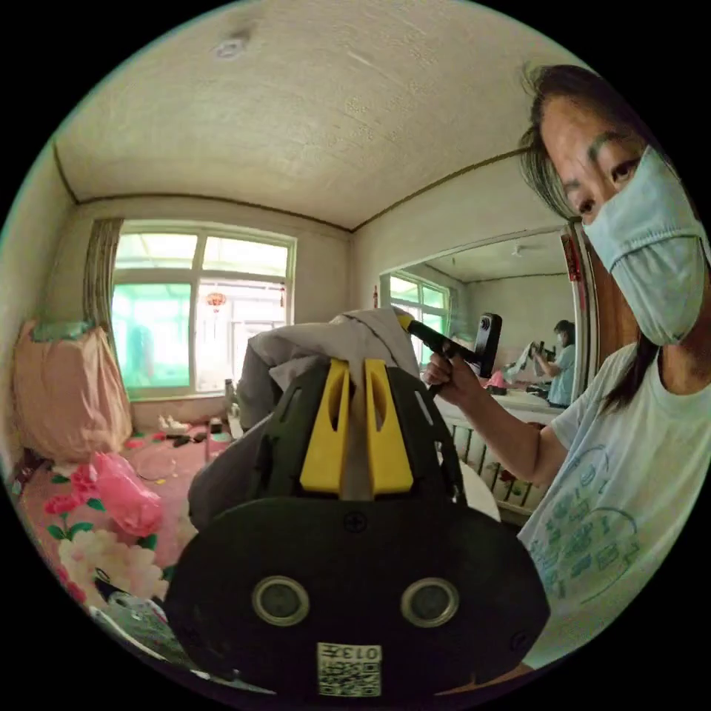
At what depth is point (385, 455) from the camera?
71 millimetres

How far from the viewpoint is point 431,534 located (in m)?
0.042

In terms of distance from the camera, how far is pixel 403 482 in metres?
0.062

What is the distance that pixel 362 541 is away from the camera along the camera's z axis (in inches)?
1.64

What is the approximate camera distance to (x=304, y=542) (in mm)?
40

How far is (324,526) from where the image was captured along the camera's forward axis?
0.146 feet

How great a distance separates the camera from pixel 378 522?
4.6 centimetres

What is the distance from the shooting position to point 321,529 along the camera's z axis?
44 mm
